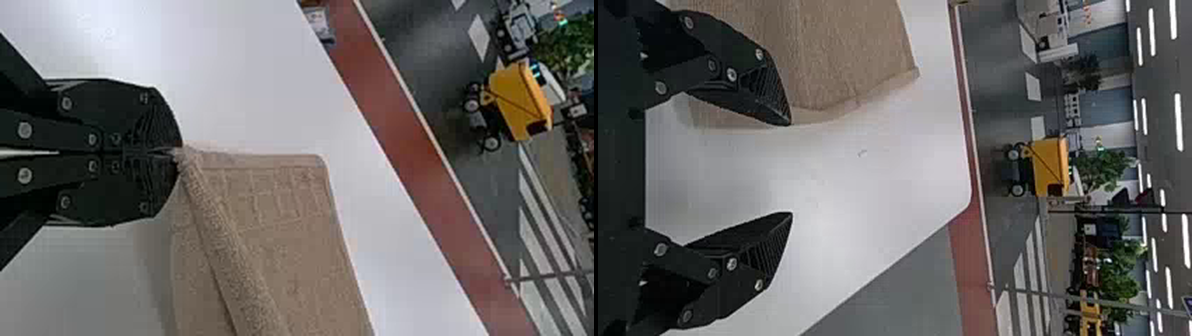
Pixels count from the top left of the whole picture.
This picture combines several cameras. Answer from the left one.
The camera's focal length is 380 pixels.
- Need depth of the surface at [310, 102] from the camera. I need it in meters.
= 0.481
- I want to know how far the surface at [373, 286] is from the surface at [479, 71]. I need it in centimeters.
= 604.3
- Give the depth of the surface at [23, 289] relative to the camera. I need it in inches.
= 8.8
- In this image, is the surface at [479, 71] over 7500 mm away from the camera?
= No.
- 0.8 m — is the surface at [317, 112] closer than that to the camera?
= Yes.
